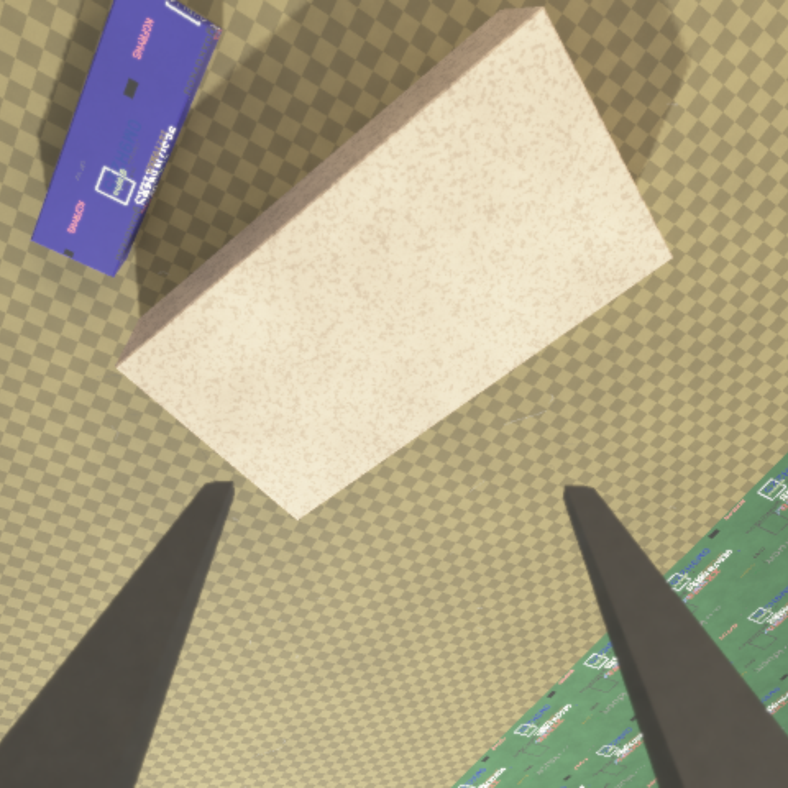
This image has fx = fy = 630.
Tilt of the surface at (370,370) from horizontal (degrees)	0°
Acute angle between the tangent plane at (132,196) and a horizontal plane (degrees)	0°
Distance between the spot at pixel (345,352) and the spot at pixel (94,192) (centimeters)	12 centimetres
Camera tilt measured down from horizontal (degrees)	59°
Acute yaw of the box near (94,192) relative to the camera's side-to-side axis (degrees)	58°
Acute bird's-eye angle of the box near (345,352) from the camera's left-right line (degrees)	37°
